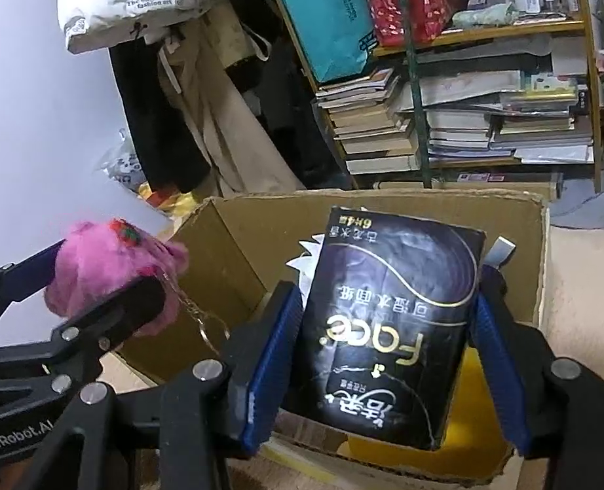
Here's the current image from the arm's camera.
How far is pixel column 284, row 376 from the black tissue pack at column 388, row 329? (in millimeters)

approximately 30 millimeters

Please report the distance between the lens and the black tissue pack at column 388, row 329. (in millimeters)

approximately 106 millimeters

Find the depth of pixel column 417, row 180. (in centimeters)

approximately 104.0 centimeters

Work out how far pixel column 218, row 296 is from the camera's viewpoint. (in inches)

approximately 13.1 inches

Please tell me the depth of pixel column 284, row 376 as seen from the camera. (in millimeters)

approximately 98 millimeters

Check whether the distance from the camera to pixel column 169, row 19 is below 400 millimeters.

no

